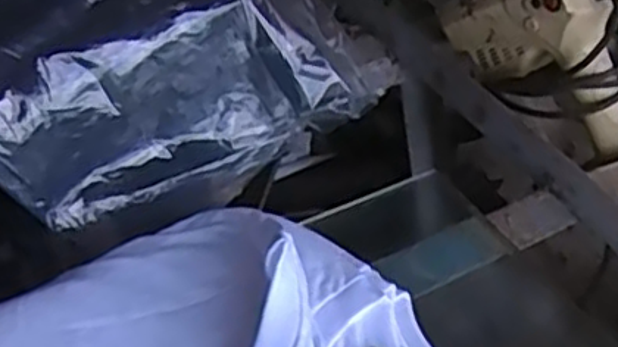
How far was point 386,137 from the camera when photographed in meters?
1.88

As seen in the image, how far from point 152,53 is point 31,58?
106 millimetres

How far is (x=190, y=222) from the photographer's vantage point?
77.0 centimetres

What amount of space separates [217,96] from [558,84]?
1.145ft

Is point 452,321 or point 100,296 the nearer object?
point 100,296

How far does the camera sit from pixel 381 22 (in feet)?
3.76

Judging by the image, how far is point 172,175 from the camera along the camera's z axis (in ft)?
2.70

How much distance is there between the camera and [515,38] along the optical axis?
0.90 metres

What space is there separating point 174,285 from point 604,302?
44.58 inches

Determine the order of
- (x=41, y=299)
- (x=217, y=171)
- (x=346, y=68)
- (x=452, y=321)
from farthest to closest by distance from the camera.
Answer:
(x=452, y=321), (x=346, y=68), (x=217, y=171), (x=41, y=299)

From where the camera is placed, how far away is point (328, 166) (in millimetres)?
1925

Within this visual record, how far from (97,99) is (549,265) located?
1113mm

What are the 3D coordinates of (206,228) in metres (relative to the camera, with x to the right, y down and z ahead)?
(-0.091, 0.049, 0.759)

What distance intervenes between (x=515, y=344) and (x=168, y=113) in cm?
110.0

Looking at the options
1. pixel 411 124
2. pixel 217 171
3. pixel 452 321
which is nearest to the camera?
pixel 217 171

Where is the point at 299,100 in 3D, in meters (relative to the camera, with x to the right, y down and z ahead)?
(-0.010, -0.077, 0.893)

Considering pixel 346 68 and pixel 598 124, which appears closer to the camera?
pixel 598 124

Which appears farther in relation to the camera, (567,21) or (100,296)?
(567,21)

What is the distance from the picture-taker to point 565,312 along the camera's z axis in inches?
64.16

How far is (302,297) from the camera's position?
63.9 cm

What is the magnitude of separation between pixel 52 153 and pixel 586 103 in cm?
51.8

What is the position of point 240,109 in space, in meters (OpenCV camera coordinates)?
(-0.069, -0.065, 0.856)

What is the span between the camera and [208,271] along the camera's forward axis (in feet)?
2.32
